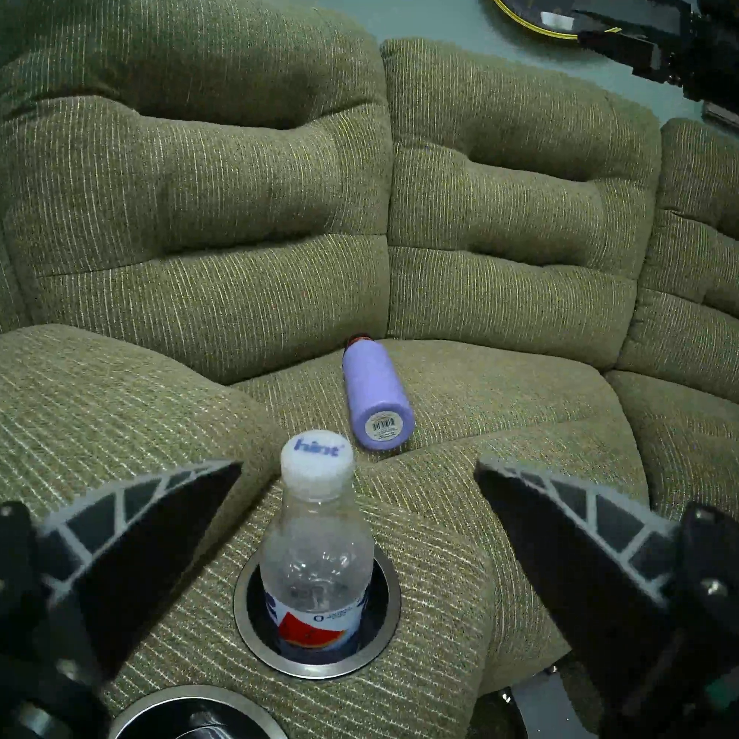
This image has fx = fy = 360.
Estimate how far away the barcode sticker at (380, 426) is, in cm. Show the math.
Physical size ≈ 4.6 cm
Endpoints: (364, 426), (403, 426)
Apparent size = 403 - 364 = 39 px
Depth = focal length × physical size / apparent size = 360 × 4.6 / 39 = 42.5 cm
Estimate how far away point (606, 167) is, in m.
0.730
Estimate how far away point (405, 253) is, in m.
0.764
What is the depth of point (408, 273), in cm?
76.9
